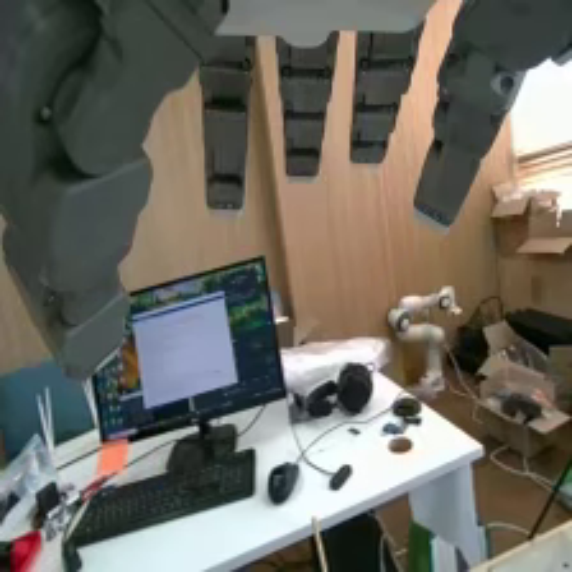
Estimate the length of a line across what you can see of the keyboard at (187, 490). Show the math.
Actual size ≈ 43.8 cm
Opposite edges: (80, 522), (254, 471)
Size in pixels = √((254 − 80)² + (522 − 471)²) = 181 px
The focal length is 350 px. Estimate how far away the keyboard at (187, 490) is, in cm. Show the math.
Depth = focal length × actual size / size in pixels = 350 × 43.8 / 181 = 84.7 cm
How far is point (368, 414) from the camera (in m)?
1.024
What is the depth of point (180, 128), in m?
2.536
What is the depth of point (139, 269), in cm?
250.3
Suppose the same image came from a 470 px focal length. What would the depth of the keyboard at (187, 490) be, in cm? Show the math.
Depth = focal length × actual size / size in pixels = 470 × 43.8 / 181 = 113.7 cm
